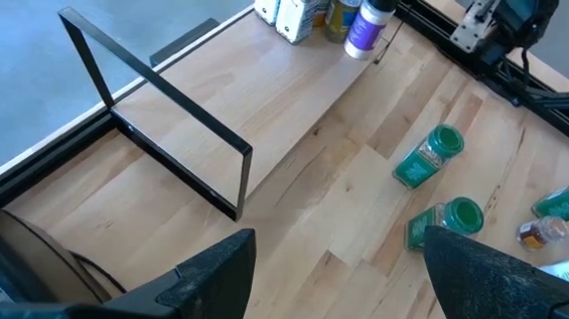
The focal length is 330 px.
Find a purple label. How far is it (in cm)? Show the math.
Pixel: (366, 31)
Edges: (356, 48), (370, 23)
Size in the image = √((370 - 356)² + (48 - 23)²) = 29 px
Actual size ≈ 4.1 cm
Depth = focal length · actual size / size in the image = 330 · 4.1 / 29 = 46.7 cm
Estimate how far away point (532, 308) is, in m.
0.061
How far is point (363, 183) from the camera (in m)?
0.484
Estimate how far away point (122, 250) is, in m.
0.368
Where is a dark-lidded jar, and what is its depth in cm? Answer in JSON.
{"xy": [441, 145], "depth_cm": 41.1}
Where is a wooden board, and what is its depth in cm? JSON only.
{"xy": [342, 306], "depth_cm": 40.1}
